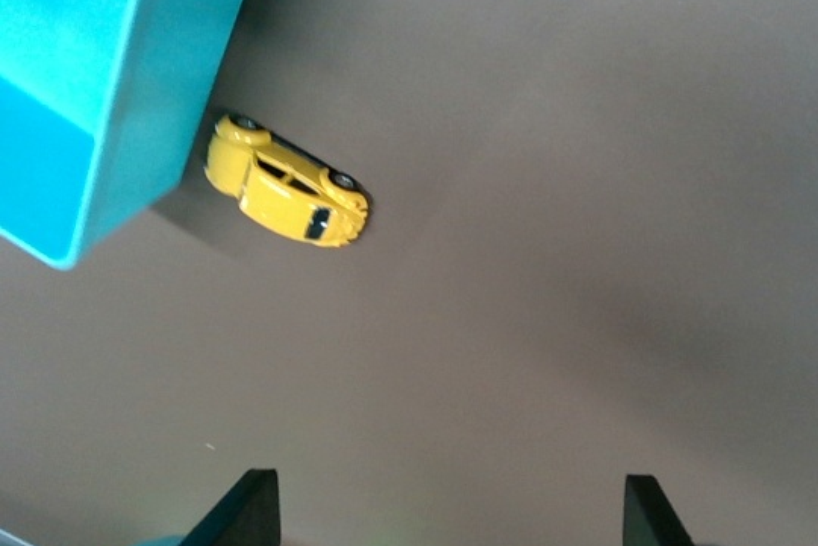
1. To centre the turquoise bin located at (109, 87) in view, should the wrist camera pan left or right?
left
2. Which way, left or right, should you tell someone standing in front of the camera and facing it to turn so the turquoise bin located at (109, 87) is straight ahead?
right
